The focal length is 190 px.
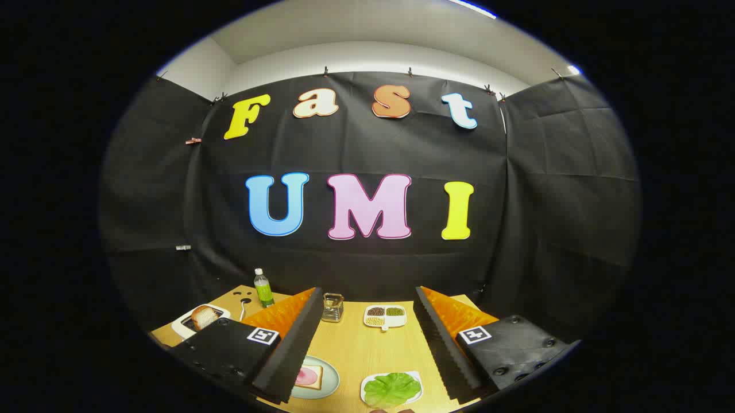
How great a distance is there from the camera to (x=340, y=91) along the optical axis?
0.770 m

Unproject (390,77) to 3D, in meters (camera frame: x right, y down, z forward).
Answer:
(0.097, -0.881, 0.777)

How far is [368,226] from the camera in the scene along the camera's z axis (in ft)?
2.626

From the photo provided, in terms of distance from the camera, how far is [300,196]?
30.96 inches

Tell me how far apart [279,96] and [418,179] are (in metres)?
0.934

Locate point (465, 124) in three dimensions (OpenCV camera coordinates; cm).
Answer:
(49.3, -54.8, 80.8)

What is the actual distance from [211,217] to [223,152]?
1.408 ft

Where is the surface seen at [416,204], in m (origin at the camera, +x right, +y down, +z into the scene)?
(0.191, -0.049, 0.807)

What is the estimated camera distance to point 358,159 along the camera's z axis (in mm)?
790

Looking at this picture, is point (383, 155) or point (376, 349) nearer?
point (376, 349)

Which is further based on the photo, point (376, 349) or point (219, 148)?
point (219, 148)

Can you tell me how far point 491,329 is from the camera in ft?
0.198

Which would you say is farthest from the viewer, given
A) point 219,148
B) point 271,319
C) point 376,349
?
point 219,148

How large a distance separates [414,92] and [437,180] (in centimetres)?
58.2

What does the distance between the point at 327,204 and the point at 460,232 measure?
629 millimetres

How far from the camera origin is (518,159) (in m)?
0.763

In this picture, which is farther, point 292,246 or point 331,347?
point 292,246

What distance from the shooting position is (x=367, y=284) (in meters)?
0.806

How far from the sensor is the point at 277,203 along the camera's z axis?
78.3 cm

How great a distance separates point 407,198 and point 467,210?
12.21 inches

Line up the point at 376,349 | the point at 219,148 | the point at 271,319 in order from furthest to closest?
the point at 219,148 > the point at 376,349 > the point at 271,319

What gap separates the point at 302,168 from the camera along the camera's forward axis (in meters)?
0.783

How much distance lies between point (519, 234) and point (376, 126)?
93.9 centimetres
